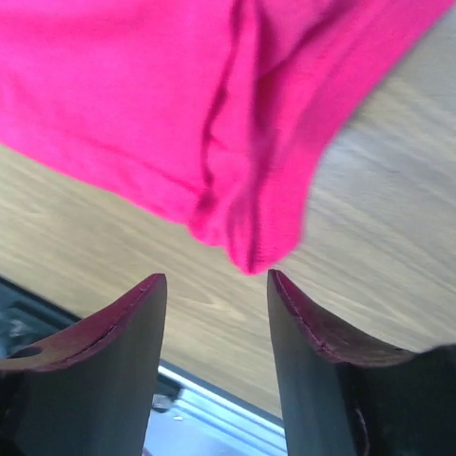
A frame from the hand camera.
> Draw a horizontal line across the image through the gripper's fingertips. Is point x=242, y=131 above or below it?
above
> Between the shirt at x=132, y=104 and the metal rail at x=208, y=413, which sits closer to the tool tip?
the shirt
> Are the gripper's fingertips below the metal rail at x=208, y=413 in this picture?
no
